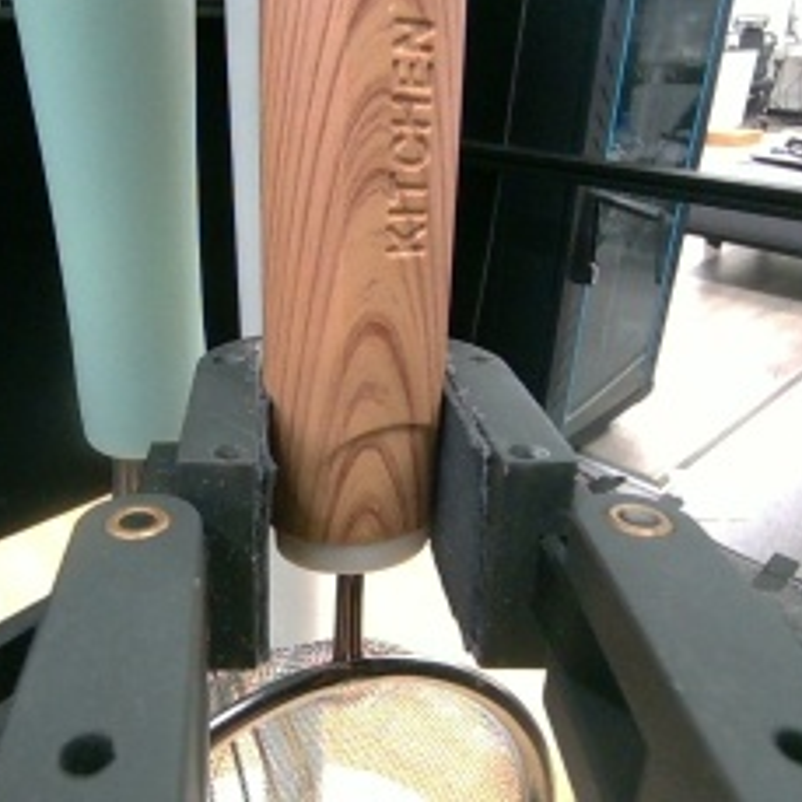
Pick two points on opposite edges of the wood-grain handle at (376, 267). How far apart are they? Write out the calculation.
Actual size ≈ 2.1 cm
Endpoints: (267, 267), (450, 267)
Size in pixels = 450 - 267 = 183 px
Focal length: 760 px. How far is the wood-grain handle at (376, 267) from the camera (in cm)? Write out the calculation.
Distance = focal length · actual size / size in pixels = 760 · 2.1 / 183 = 8.7 cm
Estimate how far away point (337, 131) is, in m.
0.083
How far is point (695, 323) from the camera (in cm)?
269.6
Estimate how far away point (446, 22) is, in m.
0.082
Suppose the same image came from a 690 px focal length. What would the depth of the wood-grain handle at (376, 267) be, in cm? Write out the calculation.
Distance = focal length · actual size / size in pixels = 690 · 2.1 / 183 = 7.9 cm
